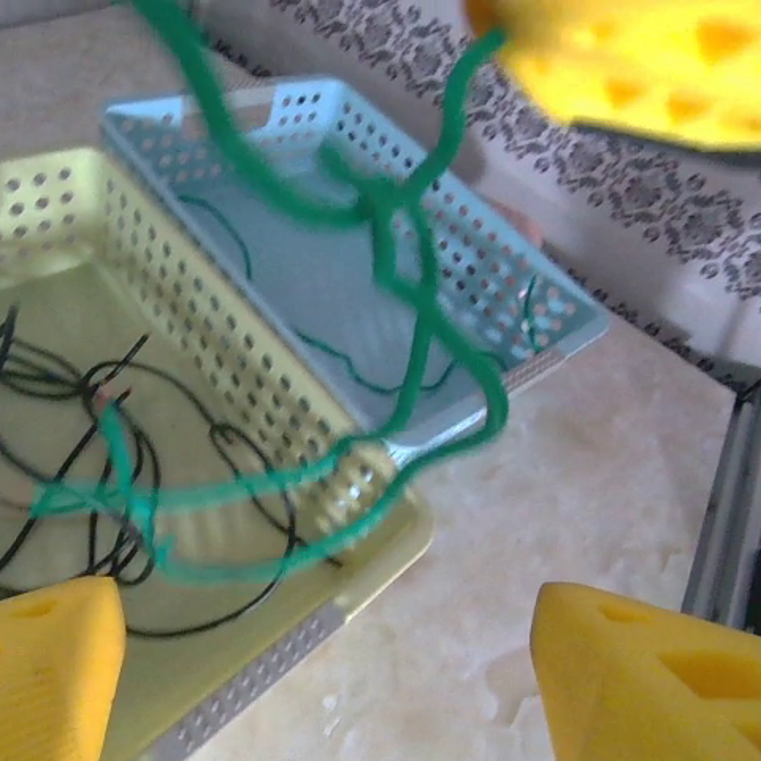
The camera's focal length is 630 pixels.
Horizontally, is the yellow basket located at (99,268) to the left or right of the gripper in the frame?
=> left
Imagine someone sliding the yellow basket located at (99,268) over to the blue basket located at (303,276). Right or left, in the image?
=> right
